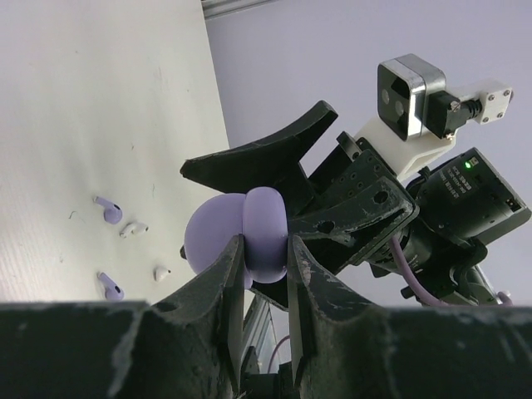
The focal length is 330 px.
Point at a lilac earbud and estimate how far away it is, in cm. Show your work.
Location: (113, 212)
Endpoints: (103, 198), (117, 223)
Apparent size = sqrt((117 - 103)**2 + (223 - 198)**2) = 29 px
Actual size ~ 2.7 cm
Depth = focal length * actual size / apparent size = 330 * 2.7 / 29 = 30.7 cm
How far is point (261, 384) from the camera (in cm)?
56.0
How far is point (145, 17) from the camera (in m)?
0.444
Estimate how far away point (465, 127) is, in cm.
71.8
